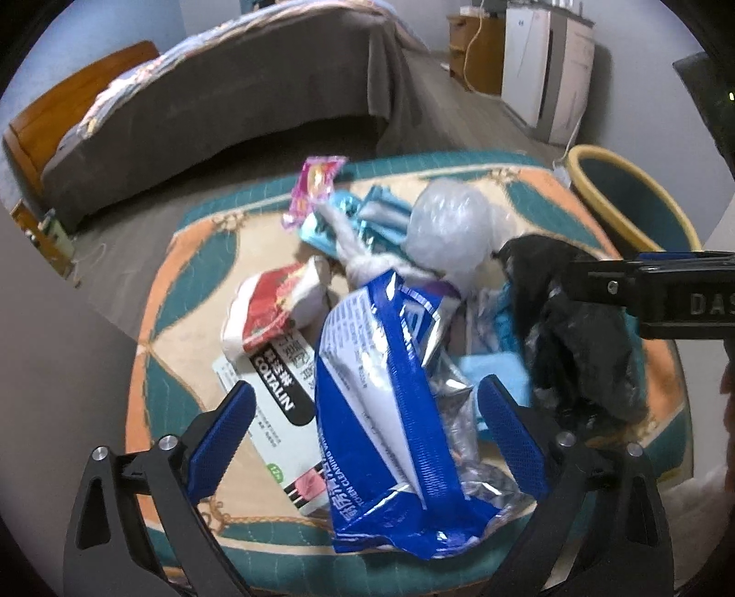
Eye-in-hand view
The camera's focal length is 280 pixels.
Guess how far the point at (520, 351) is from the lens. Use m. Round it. 0.15 m
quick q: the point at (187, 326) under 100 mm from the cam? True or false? False
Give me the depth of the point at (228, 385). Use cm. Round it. 17 cm
